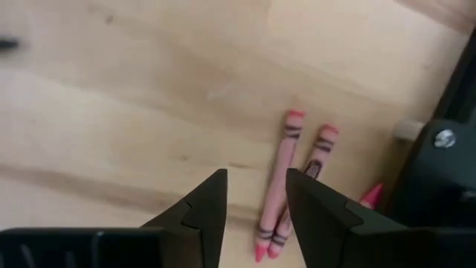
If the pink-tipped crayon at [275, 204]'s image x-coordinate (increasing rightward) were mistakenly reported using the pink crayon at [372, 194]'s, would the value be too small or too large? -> too large
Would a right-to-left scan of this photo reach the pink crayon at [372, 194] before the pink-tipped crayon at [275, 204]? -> yes
